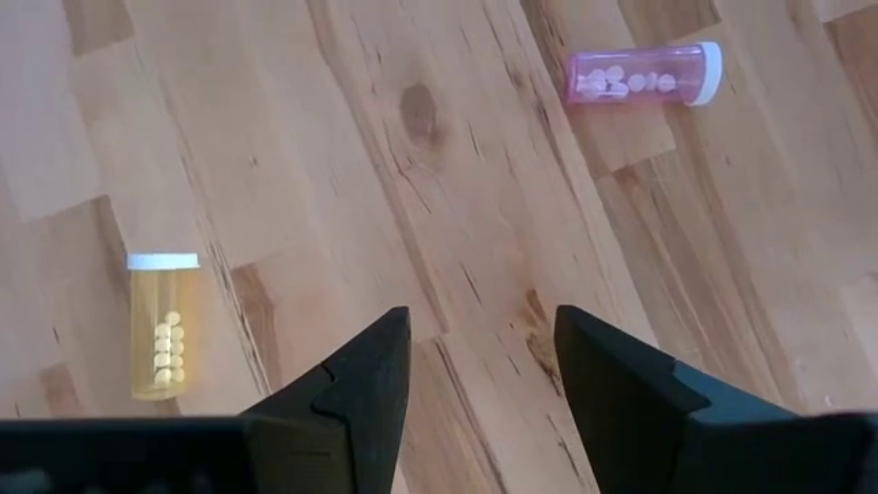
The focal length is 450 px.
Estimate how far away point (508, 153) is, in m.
0.21
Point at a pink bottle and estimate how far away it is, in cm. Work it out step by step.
Position in the image: (675, 73)
Edge pixels: (568, 73), (722, 73)
Size in pixels = 722 - 568 = 154 px
Real size ~ 6.4 cm
Depth = focal length * real size / size in pixels = 450 * 6.4 / 154 = 18.7 cm
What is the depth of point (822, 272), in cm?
20.7
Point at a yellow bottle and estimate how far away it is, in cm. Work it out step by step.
Position in the image: (166, 317)
Edge pixels: (131, 327), (199, 327)
Size in pixels = 199 - 131 = 68 px
Real size ~ 3.1 cm
Depth = focal length * real size / size in pixels = 450 * 3.1 / 68 = 20.5 cm
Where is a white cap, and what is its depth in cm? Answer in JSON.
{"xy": [711, 48], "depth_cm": 18.8}
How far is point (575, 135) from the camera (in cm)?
21.1
